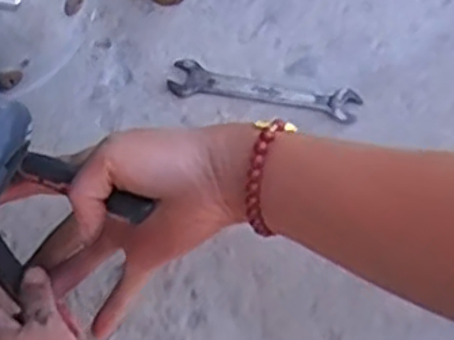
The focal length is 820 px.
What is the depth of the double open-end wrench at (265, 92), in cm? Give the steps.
Edges: (169, 79), (354, 109)
Physical span parallel to the image plane ≈ 14.5 cm
Span in pixels = sqrt((354 - 169)^2 + (109 - 79)^2) = 187 px
Distance from the camera = focal length * physical span / span in pixels = 820 * 14.5 / 187 = 63.6 cm
